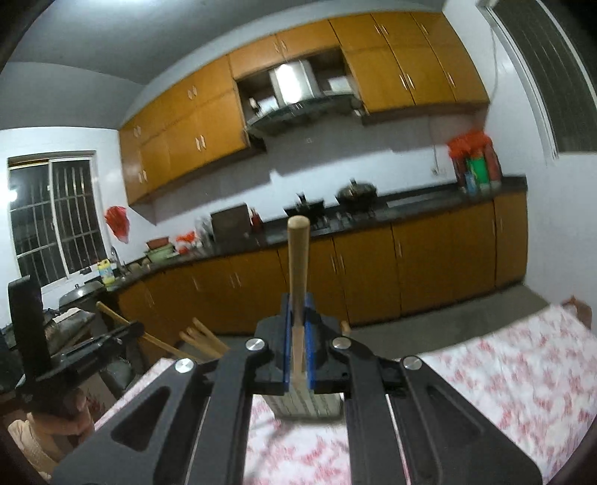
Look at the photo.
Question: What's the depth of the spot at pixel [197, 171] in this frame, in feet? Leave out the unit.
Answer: 6.2

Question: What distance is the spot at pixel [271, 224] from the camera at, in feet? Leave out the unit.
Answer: 6.8

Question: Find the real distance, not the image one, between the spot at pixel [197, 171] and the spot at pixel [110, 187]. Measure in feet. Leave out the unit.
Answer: 3.7

